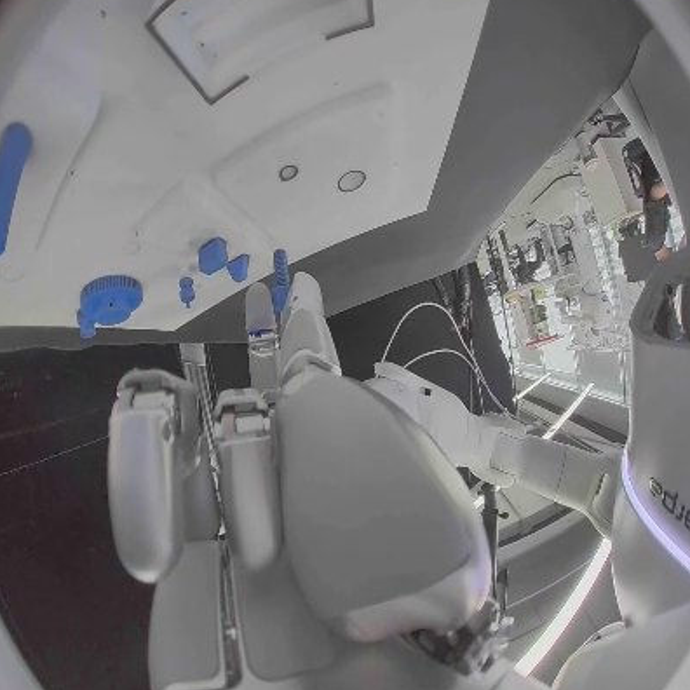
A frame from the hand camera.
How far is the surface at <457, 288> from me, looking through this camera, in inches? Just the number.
28.7
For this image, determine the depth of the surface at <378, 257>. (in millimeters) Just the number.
372
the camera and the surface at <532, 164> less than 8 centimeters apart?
no
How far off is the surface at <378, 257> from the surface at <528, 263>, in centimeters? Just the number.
370.5
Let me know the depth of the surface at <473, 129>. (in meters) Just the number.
0.143
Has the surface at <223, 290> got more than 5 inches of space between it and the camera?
yes
